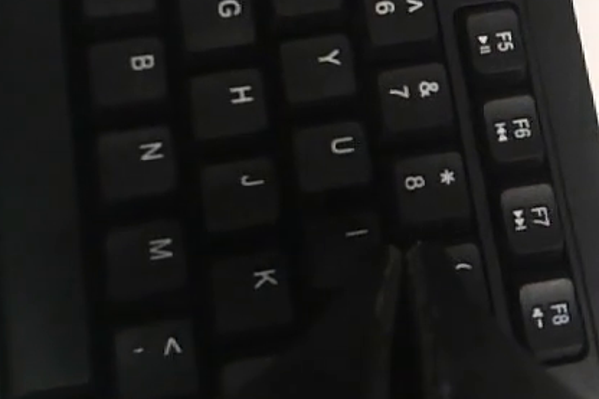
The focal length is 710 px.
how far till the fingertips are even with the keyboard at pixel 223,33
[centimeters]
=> Still 4.4 centimeters.
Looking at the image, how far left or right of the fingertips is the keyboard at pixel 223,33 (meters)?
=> 0.036 meters to the left, approximately.
